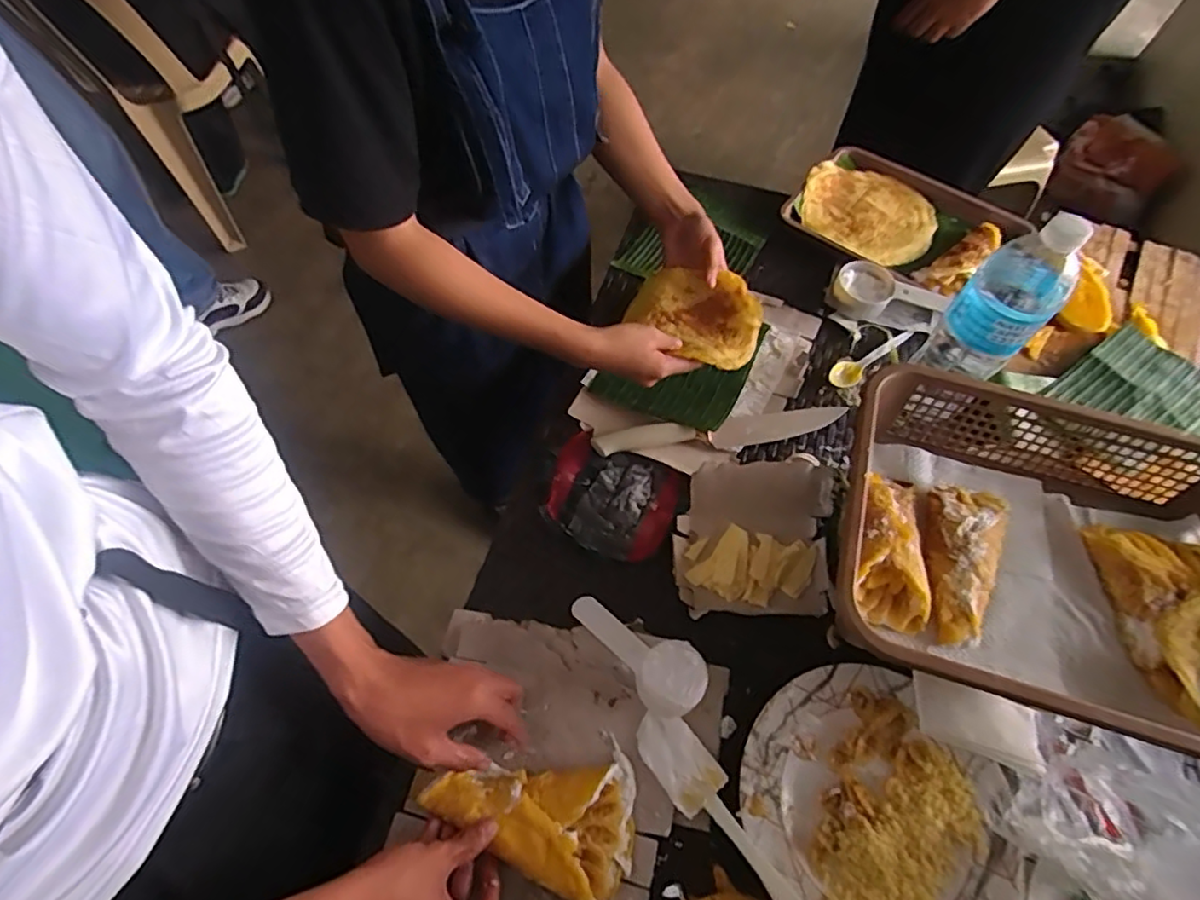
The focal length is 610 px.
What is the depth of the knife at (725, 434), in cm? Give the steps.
Opposite edges: (590, 441), (841, 416)
Physical size across the line of sight ~ 28.3 cm
Apparent size = sqrt((841 - 590)**2 + (441 - 416)**2) = 252 px
Depth = focal length * physical size / apparent size = 610 * 28.3 / 252 = 68.5 cm
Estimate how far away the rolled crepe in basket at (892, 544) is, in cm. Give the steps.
Opposite edges: (891, 481), (891, 630)
Physical size across the line of sight ~ 13.1 cm
Apparent size = 630 - 481 = 149 px
Depth = focal length * physical size / apparent size = 610 * 13.1 / 149 = 53.6 cm
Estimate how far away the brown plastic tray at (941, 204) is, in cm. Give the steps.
Opposite edges: (831, 152), (1028, 233)
Physical size across the line of sight ~ 29.1 cm
Apparent size = sqrt((1028 - 831)**2 + (233 - 152)**2) = 213 px
Depth = focal length * physical size / apparent size = 610 * 29.1 / 213 = 83.3 cm
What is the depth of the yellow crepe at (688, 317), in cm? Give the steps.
Opposite edges: (623, 318), (763, 318)
Physical size across the line of sight ~ 15.8 cm
Apparent size = 763 - 623 = 140 px
Depth = focal length * physical size / apparent size = 610 * 15.8 / 140 = 68.8 cm
